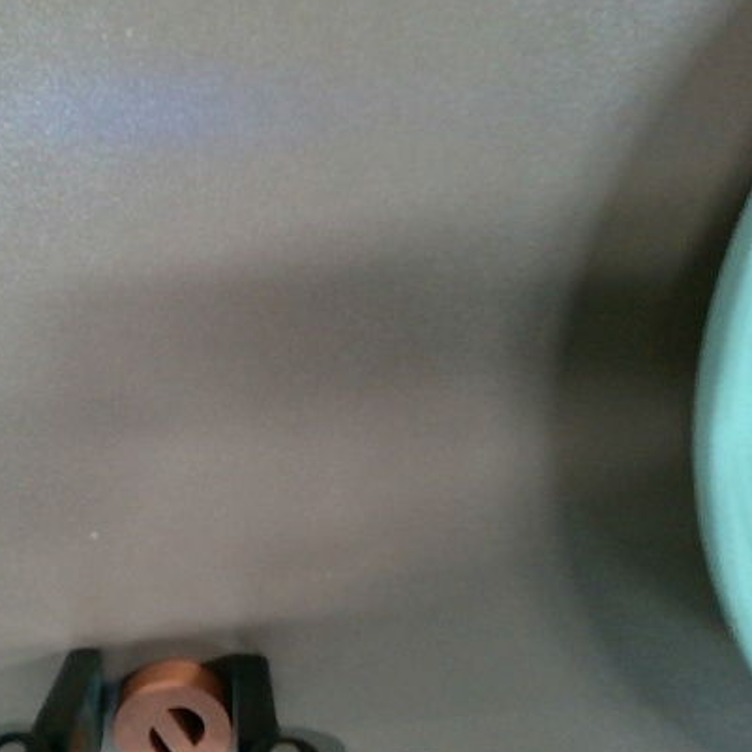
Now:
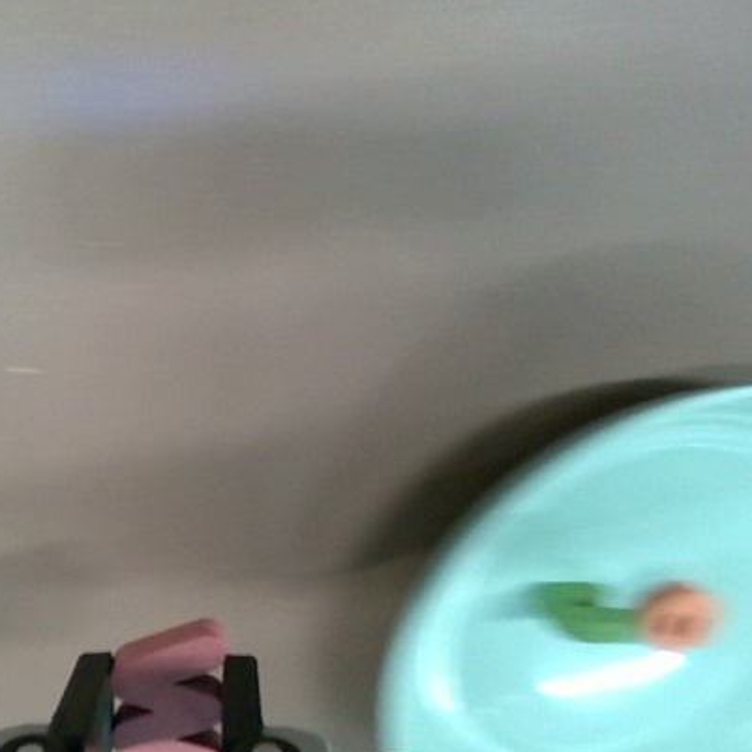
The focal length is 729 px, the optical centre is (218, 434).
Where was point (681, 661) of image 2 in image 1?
out of view
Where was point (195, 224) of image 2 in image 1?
out of view
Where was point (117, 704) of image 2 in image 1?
moved
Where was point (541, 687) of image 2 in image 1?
out of view
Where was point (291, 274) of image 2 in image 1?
out of view
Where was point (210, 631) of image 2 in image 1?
moved
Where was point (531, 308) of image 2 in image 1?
out of view
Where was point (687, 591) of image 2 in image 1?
out of view
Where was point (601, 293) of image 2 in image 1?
out of view
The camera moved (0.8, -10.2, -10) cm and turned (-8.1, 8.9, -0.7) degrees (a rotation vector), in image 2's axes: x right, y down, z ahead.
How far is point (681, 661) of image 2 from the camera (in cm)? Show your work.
In image 1: out of view, so can't triangulate
Estimated depth ≈ 26.4 cm
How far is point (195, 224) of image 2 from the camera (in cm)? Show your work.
In image 1: out of view, so can't triangulate
Estimated depth ≈ 18.3 cm
